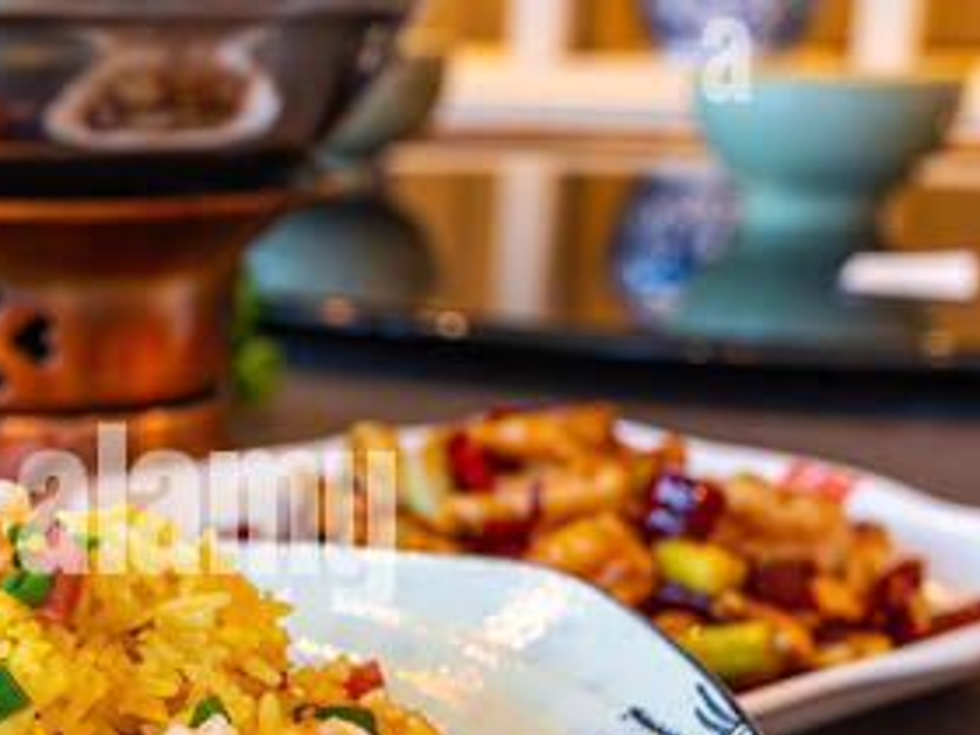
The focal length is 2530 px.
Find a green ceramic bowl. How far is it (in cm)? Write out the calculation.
Pixel: (824, 145)
Endpoints: (726, 162), (953, 117)
Span in pixels = sqrt((953 - 726)^2 + (162 - 117)^2) = 231 px
True span ≈ 11.6 cm
Distance from the camera = focal length * true span / span in pixels = 2530 * 11.6 / 231 = 127.0 cm
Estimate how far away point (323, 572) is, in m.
0.638
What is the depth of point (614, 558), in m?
0.690
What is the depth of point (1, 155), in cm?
78.3
